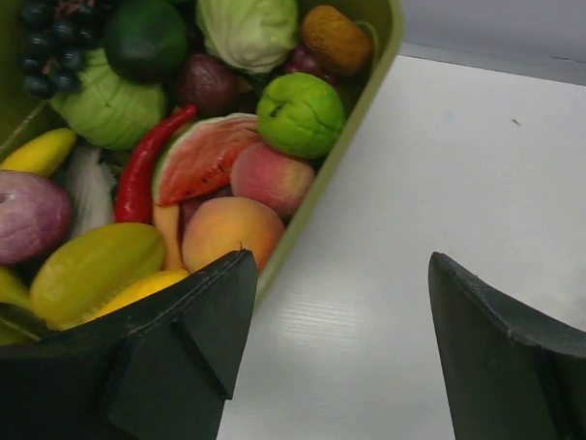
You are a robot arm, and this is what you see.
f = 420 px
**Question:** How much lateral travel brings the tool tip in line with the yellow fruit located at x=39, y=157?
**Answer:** 26.4 centimeters left.

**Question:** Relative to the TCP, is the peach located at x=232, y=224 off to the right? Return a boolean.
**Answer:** False

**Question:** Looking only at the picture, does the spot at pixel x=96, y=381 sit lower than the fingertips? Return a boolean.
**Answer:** True.

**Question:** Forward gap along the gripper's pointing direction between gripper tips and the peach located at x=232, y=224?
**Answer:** 9.5 centimeters.

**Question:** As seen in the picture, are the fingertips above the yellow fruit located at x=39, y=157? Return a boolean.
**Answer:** False.

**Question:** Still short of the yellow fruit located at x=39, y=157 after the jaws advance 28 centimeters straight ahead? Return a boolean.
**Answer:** False

